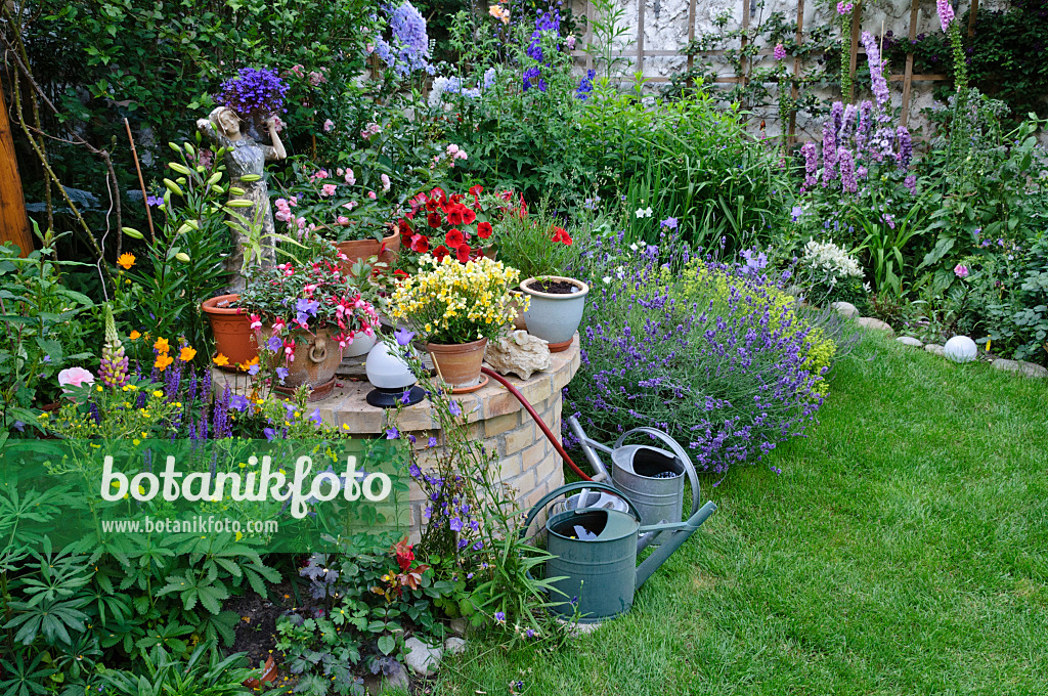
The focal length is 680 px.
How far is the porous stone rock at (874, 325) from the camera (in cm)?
468.4
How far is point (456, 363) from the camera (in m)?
2.252
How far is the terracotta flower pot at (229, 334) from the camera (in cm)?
230.5
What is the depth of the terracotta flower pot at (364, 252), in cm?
298.3
